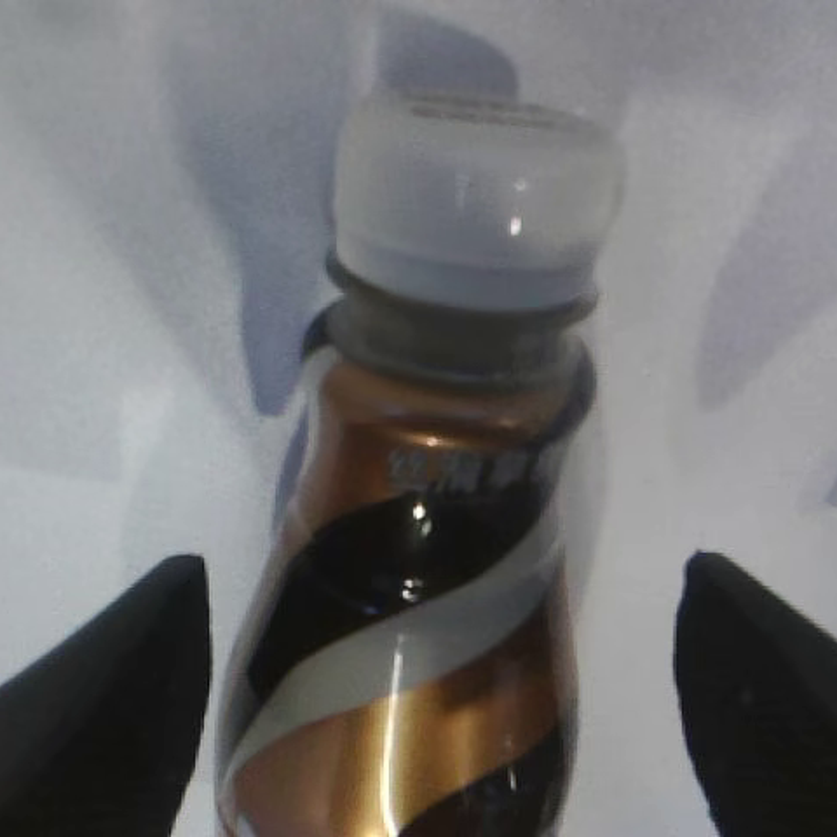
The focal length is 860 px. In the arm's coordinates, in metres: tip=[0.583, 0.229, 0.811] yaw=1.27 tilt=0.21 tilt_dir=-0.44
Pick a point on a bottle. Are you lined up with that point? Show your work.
Bottle: pixel (401, 689)
Spot straight below the gripper: (445, 616)
Offset right in the picture ≈ -0.006 m
Offset up in the picture ≈ 0.005 m, after correcting for the viewing angle (in raw pixels, the point is below the landing spot)
Picture right, in the arm's axes = (cos(yaw), sin(yaw)) = (cos(1.27), sin(1.27)) = (0.296, 0.955)
Picture up, in the arm's axes = (-sin(yaw), cos(yaw)) = (-0.955, 0.296)
Move = offset right × picture right + offset up × picture up = -0.006 × (0.296, 0.955) + 0.005 × (-0.955, 0.296) = (-0.007, -0.004) m
New position = tip + move = (0.583, 0.229) + (-0.007, -0.004) = (0.576, 0.225) m
Distance to move = √((-0.007)² + (-0.004)²) = 0.008 m
Lined up (within 0.02 m)? 0.008 < 0.02, so yes
